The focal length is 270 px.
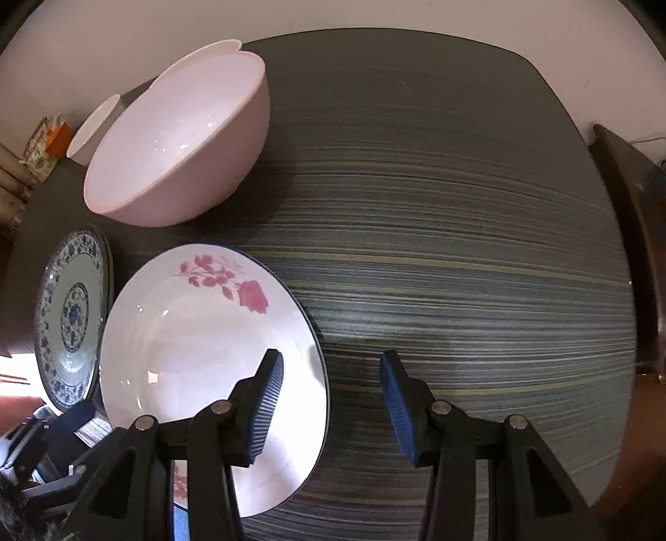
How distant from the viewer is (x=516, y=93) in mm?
193

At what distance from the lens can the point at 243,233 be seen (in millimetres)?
174

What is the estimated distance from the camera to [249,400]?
0.079 meters

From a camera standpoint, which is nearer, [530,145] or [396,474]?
[396,474]

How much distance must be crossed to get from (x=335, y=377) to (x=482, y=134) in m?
0.213

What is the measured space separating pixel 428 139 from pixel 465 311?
129 mm

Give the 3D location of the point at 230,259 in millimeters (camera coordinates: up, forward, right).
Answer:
(6, 139, -56)

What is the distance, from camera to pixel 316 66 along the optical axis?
9.16 inches

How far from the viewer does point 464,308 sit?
0.139 m

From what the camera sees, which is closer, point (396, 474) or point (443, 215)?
point (396, 474)

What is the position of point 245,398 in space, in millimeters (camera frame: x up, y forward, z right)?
(-43, 80, -30)

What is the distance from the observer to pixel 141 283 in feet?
0.479

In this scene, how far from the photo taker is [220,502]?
1.52 inches

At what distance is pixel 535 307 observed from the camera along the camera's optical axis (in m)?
0.132

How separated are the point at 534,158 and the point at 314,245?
0.196m

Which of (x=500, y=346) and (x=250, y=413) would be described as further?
(x=500, y=346)

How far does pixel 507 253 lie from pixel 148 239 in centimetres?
27.7
